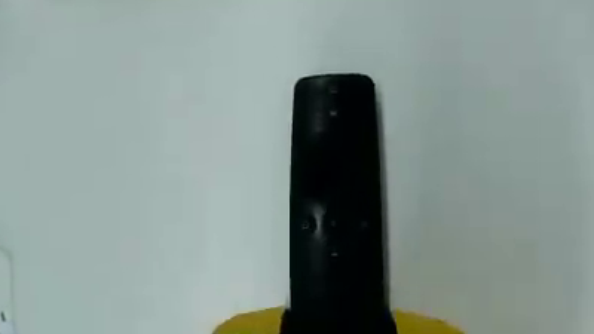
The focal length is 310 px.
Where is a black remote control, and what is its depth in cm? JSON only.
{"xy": [340, 318], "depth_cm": 10.2}
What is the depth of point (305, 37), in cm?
17.0
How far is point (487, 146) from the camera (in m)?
0.147
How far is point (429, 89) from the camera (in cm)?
15.7
